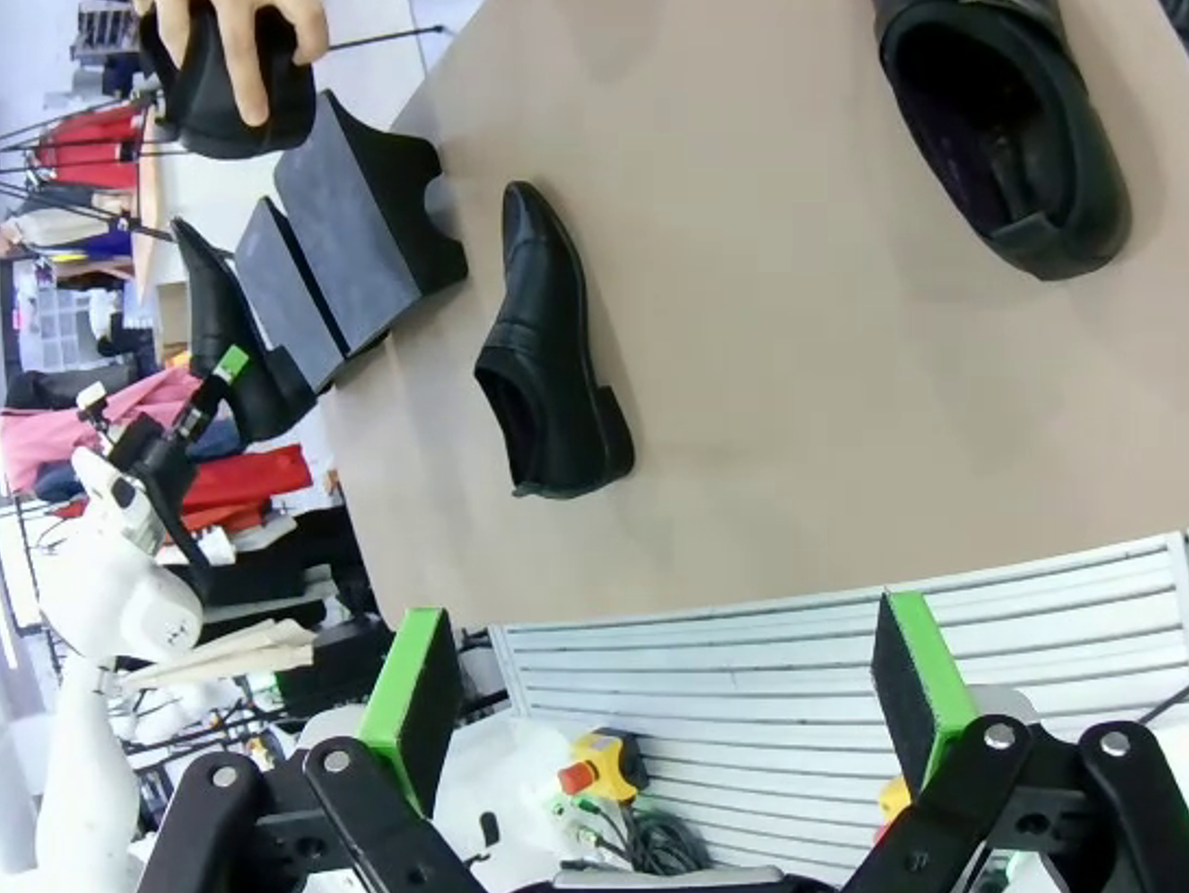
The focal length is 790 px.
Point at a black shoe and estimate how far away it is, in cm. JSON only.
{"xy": [562, 425], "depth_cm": 59.7}
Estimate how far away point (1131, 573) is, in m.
0.48
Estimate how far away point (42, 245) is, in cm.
366.4
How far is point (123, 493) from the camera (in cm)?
62.1
